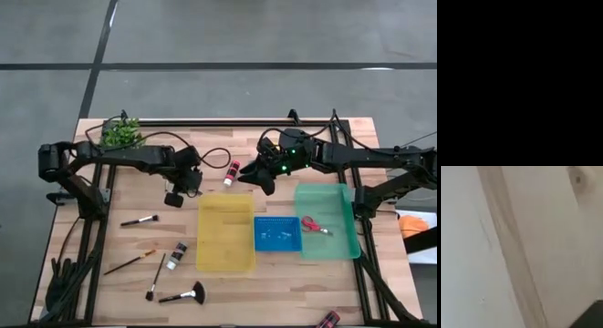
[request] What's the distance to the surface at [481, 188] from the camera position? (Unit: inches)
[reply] 6.8
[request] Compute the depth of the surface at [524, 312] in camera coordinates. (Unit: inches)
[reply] 6.4
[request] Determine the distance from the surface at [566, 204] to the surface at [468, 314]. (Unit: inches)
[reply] 3.0
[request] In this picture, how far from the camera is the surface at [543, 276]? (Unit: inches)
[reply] 6.3
